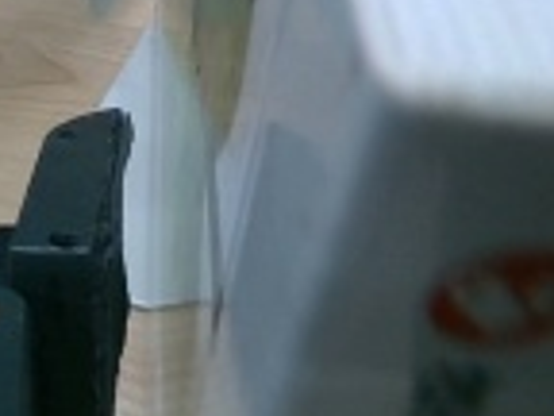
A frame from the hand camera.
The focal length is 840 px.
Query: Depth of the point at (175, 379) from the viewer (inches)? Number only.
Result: 6.5
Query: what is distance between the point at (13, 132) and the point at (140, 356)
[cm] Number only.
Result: 7.8
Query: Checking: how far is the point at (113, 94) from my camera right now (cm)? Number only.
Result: 22.1
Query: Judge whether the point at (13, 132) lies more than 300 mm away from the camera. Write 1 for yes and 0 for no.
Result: 0
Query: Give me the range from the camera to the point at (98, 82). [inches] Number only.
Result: 8.9
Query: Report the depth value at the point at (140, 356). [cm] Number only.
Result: 17.1
